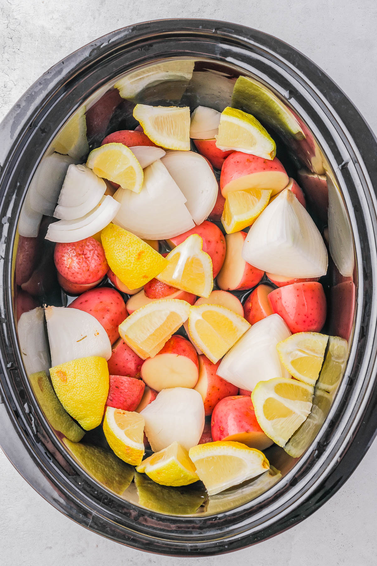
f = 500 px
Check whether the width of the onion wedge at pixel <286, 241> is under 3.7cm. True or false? False.
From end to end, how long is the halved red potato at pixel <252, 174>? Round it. Approximately 5cm.
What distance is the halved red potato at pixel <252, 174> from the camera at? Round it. Approximately 35cm.
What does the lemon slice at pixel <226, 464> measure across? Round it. Approximately 3cm.
